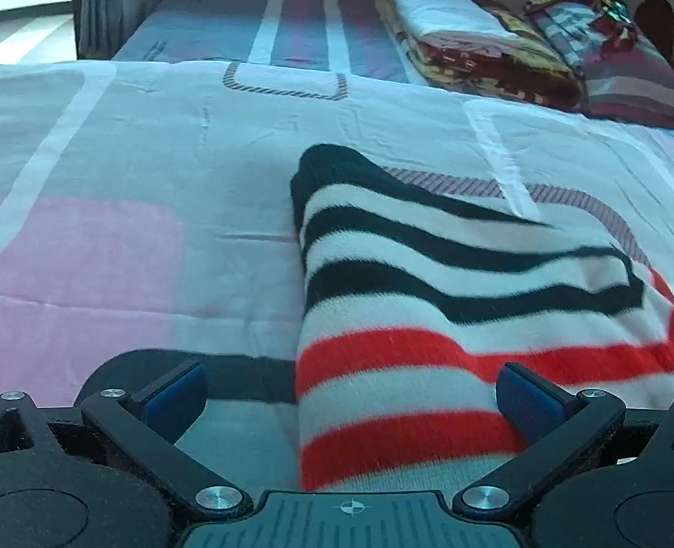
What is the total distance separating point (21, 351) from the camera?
0.178m

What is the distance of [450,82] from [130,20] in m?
1.147

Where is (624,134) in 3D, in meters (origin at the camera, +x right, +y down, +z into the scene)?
(0.313, -0.151, 0.411)

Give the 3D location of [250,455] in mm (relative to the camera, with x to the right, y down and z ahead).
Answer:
(-35, 73, 172)

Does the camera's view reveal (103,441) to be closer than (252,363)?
Yes

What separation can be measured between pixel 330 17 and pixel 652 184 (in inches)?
49.99

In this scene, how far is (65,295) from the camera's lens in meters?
0.204

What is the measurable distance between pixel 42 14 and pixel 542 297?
11.349 feet

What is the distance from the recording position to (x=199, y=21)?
3.789ft

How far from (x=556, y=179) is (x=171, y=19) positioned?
1251mm

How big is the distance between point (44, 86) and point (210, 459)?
0.347 metres

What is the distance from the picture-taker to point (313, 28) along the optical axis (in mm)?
1230

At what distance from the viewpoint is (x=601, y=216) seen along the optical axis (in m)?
0.310

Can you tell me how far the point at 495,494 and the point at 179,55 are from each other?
114.3 centimetres

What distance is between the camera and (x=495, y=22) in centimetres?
116.0

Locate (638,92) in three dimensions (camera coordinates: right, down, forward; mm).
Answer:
(918, -551, 1089)

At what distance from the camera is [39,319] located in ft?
0.629

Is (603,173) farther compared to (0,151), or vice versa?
(603,173)

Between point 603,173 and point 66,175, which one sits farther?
point 603,173

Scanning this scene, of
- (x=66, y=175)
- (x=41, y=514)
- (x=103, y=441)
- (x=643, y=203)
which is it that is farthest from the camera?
(x=643, y=203)

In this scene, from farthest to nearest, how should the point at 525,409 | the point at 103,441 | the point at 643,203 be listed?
the point at 643,203 > the point at 525,409 > the point at 103,441

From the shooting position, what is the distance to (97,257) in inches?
8.80

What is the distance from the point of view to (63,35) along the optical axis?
2.165m
